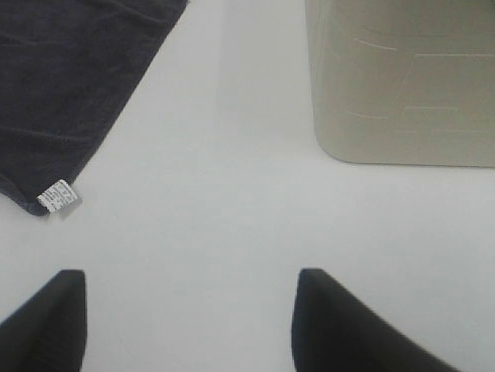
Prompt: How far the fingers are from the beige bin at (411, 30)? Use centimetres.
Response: 24.1 centimetres.

